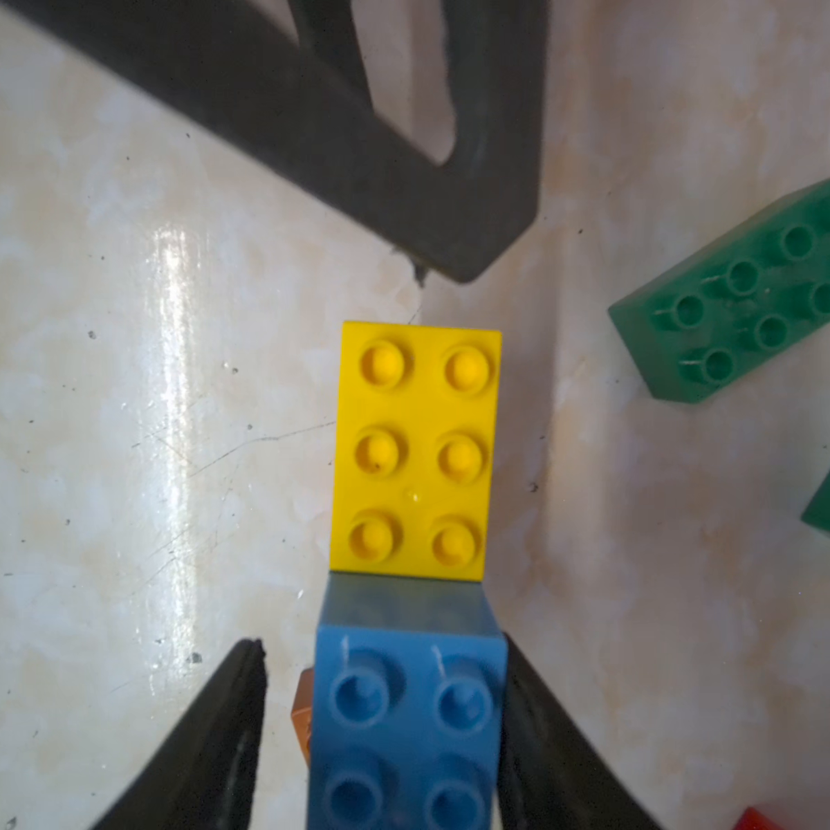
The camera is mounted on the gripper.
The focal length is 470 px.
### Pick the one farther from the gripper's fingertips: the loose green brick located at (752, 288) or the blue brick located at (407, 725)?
loose green brick

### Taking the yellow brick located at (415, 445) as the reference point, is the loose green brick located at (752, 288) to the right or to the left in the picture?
right

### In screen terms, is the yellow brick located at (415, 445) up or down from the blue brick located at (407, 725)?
up

